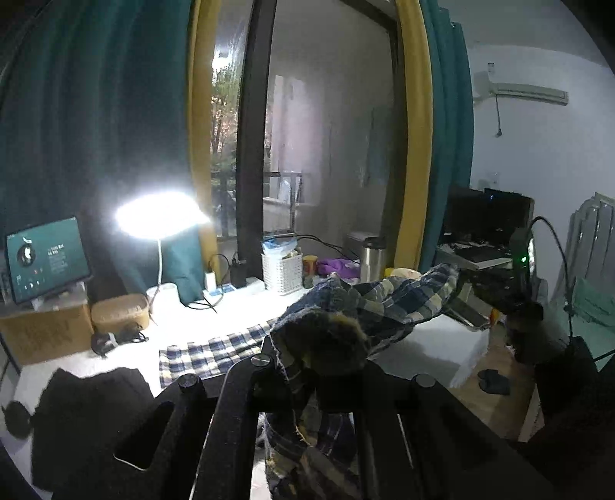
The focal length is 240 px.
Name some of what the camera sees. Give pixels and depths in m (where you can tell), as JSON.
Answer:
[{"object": "white tabletop", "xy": [231, 319], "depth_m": 0.564}, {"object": "dark cloth", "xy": [88, 408]}, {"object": "cardboard box", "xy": [42, 330]}, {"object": "plaid pants", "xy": [384, 304]}]

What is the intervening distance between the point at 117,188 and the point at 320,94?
74.2 cm

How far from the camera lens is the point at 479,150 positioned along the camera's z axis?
56.21 inches

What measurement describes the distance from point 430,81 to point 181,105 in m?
0.875

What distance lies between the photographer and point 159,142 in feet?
1.358

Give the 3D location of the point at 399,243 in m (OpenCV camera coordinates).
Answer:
(0.408, -0.047, 0.976)

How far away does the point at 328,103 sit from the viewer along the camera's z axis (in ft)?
2.517

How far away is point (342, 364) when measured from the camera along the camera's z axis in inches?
3.01

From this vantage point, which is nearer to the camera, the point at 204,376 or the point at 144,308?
the point at 204,376

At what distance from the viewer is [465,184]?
1.303 metres

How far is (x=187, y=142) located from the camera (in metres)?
0.429

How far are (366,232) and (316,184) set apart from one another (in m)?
0.349

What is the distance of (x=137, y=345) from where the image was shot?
0.404 metres

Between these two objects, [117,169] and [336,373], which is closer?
[336,373]

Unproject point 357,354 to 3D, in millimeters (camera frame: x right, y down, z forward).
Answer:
(18, 35, 77)

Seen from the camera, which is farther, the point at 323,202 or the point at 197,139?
the point at 323,202

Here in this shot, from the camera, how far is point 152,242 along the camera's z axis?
483 millimetres

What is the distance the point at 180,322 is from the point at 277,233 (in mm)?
445
